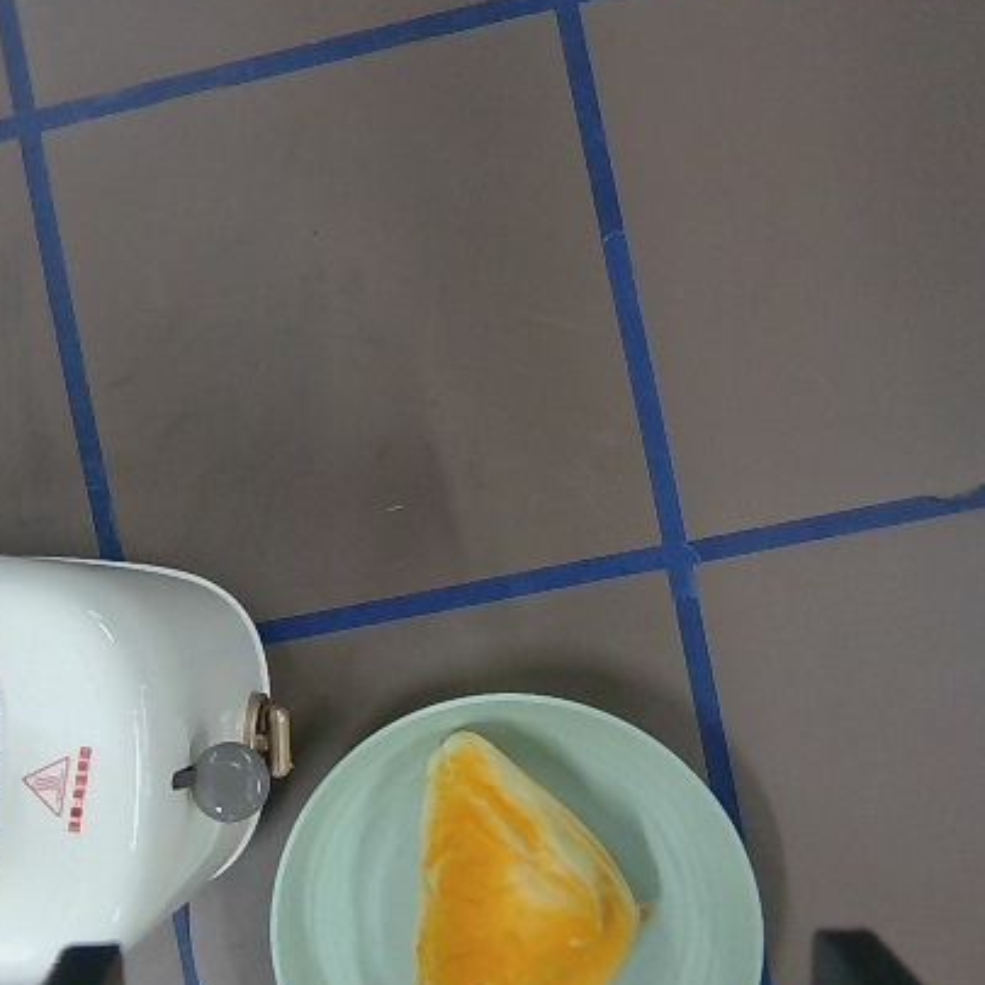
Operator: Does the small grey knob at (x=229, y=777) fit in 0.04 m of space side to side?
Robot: yes
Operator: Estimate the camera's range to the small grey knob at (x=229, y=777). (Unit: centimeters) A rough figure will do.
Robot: 35 cm
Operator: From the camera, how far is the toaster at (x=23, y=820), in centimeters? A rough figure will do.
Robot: 33 cm
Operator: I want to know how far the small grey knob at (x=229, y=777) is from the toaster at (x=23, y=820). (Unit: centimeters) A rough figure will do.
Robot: 6 cm
